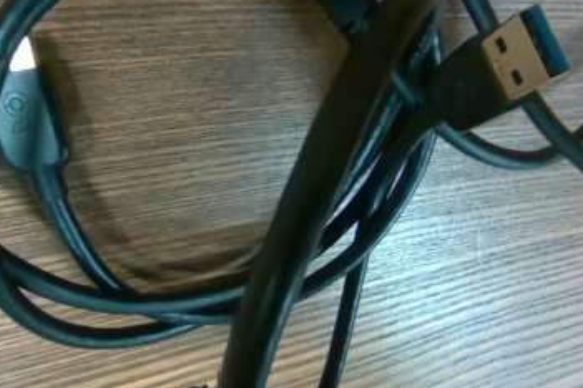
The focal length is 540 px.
Q1. What's the distance from my viewpoint to the small connector seen at (510, 60) (cm)?
A1. It's about 9.2 cm away.

Q2. Hey, how wide's the small connector seen at (510, 60) (cm)?
A2. Best guess: 1.4 cm.

